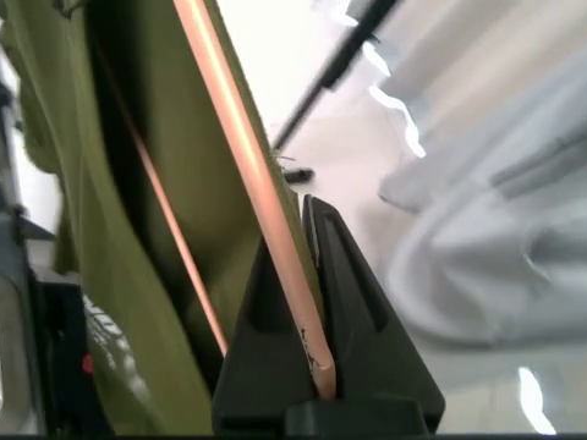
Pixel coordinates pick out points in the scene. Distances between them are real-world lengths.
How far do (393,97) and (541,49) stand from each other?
55.1 centimetres

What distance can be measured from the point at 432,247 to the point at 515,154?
16.1 centimetres

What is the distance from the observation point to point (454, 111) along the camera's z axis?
4.509 ft

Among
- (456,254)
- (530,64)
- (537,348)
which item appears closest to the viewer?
(537,348)

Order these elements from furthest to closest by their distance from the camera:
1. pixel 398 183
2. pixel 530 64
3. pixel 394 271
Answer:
pixel 530 64, pixel 398 183, pixel 394 271

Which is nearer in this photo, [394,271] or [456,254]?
[456,254]

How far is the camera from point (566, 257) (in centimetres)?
35.0

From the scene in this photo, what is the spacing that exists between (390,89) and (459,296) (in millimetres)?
1276

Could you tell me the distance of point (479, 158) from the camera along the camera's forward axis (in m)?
0.603

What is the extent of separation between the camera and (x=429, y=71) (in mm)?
1433

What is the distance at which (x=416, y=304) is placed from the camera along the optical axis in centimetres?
52.5

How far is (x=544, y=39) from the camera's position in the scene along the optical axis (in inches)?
42.79

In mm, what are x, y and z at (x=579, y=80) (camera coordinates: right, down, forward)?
(355, -175, 507)

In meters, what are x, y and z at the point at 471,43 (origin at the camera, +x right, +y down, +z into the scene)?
(0.570, -0.568, 1.291)

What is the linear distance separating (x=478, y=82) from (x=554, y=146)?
0.928 metres

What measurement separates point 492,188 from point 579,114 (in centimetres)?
12.2

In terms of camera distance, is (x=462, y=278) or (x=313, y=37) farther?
(x=313, y=37)

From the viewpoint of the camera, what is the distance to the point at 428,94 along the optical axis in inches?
57.77

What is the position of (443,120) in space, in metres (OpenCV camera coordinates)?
(0.527, -0.353, 1.421)

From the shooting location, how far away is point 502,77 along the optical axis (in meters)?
1.209

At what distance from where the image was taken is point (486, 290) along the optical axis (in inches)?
15.63

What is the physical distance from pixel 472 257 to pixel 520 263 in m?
0.060

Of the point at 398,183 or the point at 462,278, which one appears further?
the point at 398,183
